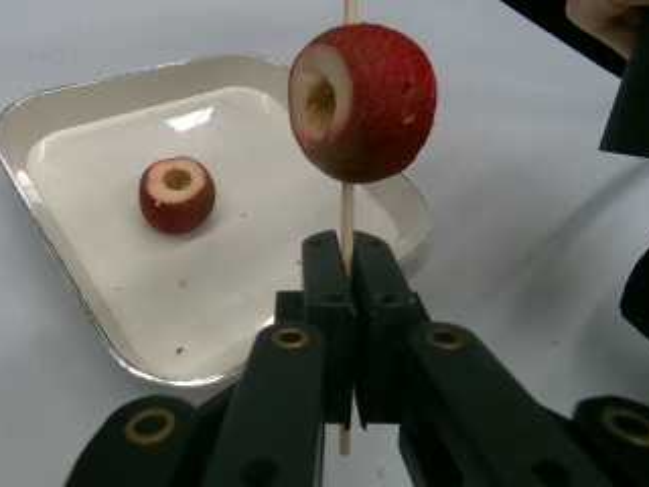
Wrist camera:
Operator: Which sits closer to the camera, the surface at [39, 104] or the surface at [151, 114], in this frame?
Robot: The surface at [39, 104] is closer to the camera.
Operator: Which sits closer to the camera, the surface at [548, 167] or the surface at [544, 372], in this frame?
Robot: The surface at [544, 372] is closer to the camera.
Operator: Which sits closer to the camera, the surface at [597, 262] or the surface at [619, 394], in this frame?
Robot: The surface at [619, 394] is closer to the camera.
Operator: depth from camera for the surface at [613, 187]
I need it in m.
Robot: 0.301 m or so.
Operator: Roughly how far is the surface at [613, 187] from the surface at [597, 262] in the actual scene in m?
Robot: I'd say 0.080 m.
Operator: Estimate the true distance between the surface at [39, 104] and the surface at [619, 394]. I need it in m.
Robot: My estimate is 0.283 m.
